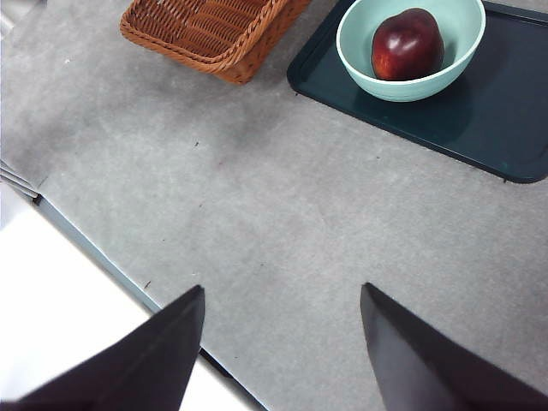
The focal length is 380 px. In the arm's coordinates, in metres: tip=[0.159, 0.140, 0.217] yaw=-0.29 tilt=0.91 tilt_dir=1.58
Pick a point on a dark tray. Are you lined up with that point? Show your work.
Dark tray: at (505, 112)
Where the gripper would land if lowered vertically: (371, 362)
Error right in the image: about 0.133 m
Error up in the image: about 0.194 m
Image right, in the arm's axes = (cos(yaw), sin(yaw)) = (cos(-0.29), sin(-0.29)) = (0.958, -0.286)
Image up, in the arm's axes = (-sin(yaw), cos(yaw)) = (0.286, 0.958)
Move = error right * image right + error up * image up = 0.133 * (0.958, -0.286) + 0.194 * (0.286, 0.958) = (0.183, 0.148) m
New position = tip + move = (0.159, 0.140) + (0.183, 0.148) = (0.342, 0.288) m
Length of the move = sqrt(0.183^2 + 0.148^2) = 0.235 m
Lined up (within 0.02 m)? 0.235 >= 0.02, so no
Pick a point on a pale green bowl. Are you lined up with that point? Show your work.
Pale green bowl: at (356, 47)
Where the gripper would land if lowered vertically: (371, 362)
Error right in the image: about 0.020 m, ignoring height (the point only appears left of the landing spot because of the viewpoint)
Error up in the image: about 0.273 m
Image right, in the arm's axes = (cos(yaw), sin(yaw)) = (cos(-0.29), sin(-0.29)) = (0.958, -0.286)
Image up, in the arm's axes = (-sin(yaw), cos(yaw)) = (0.286, 0.958)
Move = error right * image right + error up * image up = 0.020 * (0.958, -0.286) + 0.273 * (0.286, 0.958) = (0.097, 0.256) m
New position = tip + move = (0.159, 0.140) + (0.097, 0.256) = (0.256, 0.396) m
Length of the move = sqrt(0.097^2 + 0.256^2) = 0.274 m
Lined up (within 0.02 m)? 0.274 >= 0.02, so no
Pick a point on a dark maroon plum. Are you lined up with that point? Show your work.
Dark maroon plum: at (407, 45)
Where the gripper would land if lowered vertically: (371, 362)
Error right in the image: about 0.062 m
Error up in the image: about 0.238 m
Image right, in the arm's axes = (cos(yaw), sin(yaw)) = (cos(-0.29), sin(-0.29)) = (0.958, -0.286)
Image up, in the arm's axes = (-sin(yaw), cos(yaw)) = (0.286, 0.958)
Move = error right * image right + error up * image up = 0.062 * (0.958, -0.286) + 0.238 * (0.286, 0.958) = (0.127, 0.210) m
New position = tip + move = (0.159, 0.140) + (0.127, 0.210) = (0.286, 0.350) m
Length of the move = sqrt(0.127^2 + 0.210^2) = 0.245 m
Lined up (within 0.02 m)? 0.245 >= 0.02, so no
